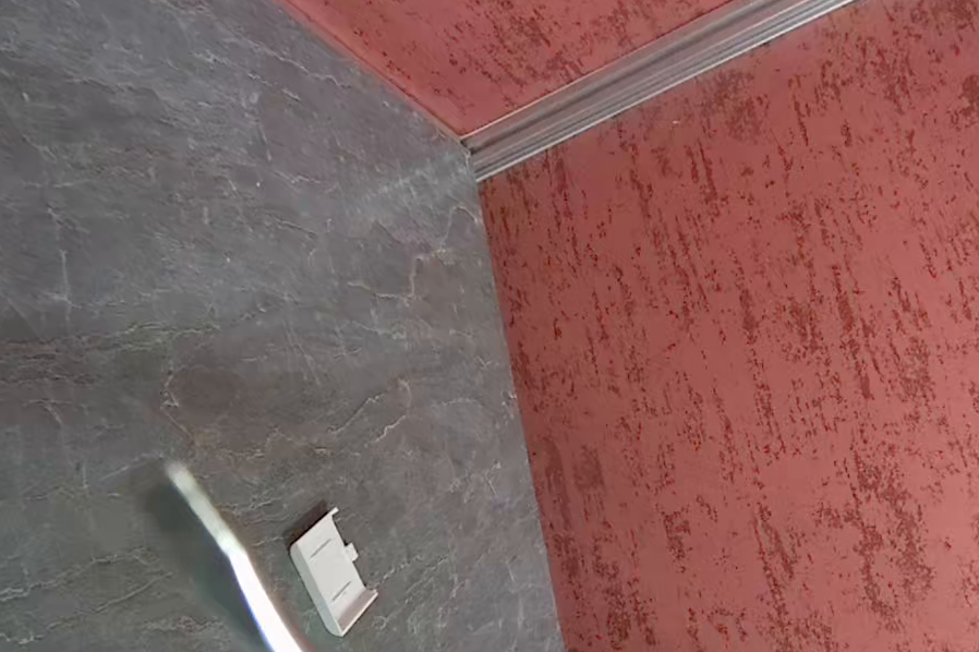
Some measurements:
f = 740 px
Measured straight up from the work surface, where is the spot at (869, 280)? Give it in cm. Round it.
32
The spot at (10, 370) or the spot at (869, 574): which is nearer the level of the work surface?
spot at (10, 370)
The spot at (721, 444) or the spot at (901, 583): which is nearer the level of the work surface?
spot at (721, 444)
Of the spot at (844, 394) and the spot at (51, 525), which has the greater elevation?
spot at (844, 394)
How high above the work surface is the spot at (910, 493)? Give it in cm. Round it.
31
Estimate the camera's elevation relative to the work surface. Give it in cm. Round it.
30
